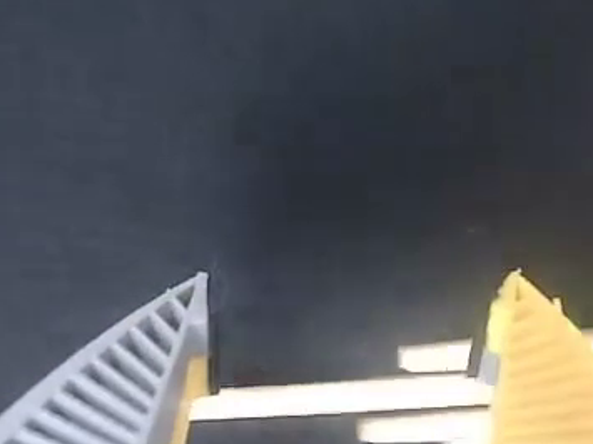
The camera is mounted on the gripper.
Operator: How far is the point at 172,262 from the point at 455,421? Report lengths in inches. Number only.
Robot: 2.5
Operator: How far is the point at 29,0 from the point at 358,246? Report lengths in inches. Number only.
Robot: 2.9
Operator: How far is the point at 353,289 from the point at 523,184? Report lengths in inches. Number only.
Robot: 1.5
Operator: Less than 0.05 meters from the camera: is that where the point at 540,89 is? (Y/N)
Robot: N
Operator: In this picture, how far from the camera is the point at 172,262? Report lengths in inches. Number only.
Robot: 5.6
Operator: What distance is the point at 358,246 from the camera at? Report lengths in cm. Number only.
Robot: 14.2
